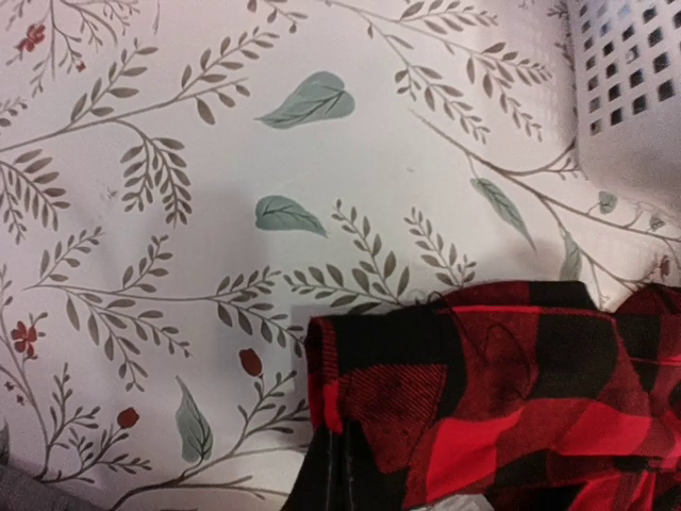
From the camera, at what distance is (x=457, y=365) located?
105 mm

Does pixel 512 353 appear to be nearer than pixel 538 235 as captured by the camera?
Yes

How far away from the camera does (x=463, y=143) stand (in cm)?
12.4

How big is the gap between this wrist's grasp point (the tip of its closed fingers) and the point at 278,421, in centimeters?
2.8

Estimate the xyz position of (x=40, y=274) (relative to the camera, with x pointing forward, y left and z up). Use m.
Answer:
(0.094, 0.100, -0.008)

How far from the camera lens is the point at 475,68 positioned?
0.412 ft

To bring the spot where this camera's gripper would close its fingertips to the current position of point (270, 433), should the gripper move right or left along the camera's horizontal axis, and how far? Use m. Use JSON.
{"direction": "left", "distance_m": 0.023}

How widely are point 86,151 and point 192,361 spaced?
0.078 m

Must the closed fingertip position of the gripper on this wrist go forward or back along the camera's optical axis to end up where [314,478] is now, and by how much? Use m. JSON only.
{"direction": "back", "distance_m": 0.029}

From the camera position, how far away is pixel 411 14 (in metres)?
0.119

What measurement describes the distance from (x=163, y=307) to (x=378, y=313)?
70 millimetres

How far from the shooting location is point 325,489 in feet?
0.202

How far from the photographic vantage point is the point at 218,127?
0.107 m

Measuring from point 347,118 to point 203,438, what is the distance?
119mm

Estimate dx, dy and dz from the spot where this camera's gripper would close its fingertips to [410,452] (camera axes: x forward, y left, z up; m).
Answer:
(0.007, -0.023, -0.012)

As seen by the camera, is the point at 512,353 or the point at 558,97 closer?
the point at 512,353

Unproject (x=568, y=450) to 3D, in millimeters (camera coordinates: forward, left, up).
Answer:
(115, -97, -84)

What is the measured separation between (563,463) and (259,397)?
0.129m

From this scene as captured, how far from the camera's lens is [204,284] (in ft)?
0.351

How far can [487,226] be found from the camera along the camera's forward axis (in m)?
0.127

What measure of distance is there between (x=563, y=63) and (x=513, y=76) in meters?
0.040

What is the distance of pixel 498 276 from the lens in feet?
0.423

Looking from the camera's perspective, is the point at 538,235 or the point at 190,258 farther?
the point at 538,235

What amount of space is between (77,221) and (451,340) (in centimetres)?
12.7

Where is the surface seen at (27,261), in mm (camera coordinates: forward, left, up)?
(93, 106, -4)
